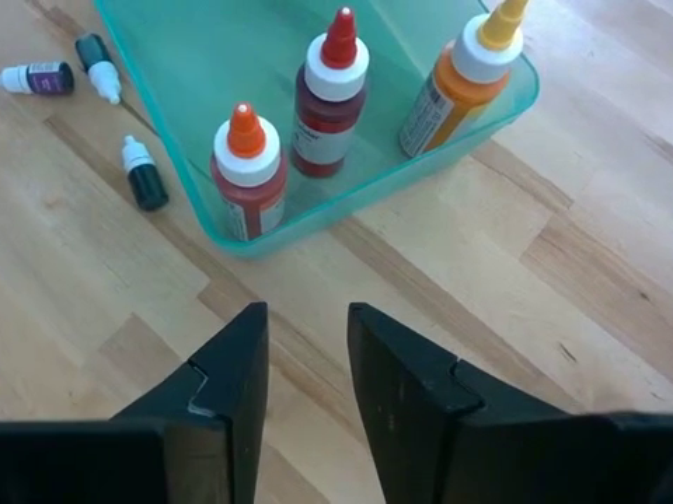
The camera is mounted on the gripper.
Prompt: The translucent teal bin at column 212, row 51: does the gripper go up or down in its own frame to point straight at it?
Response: up

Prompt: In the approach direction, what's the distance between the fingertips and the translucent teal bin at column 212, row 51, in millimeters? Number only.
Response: 241

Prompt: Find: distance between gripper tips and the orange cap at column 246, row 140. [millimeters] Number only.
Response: 93

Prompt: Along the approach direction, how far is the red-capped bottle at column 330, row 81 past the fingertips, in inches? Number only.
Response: 4.4

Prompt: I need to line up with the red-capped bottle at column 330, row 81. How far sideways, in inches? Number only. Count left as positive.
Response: -0.5

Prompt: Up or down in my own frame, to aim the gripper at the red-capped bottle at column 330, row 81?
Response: up

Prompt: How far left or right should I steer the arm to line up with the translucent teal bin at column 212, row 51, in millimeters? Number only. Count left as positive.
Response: +53

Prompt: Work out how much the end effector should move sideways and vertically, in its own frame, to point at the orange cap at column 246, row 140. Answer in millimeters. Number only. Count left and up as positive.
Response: [+22, +33]

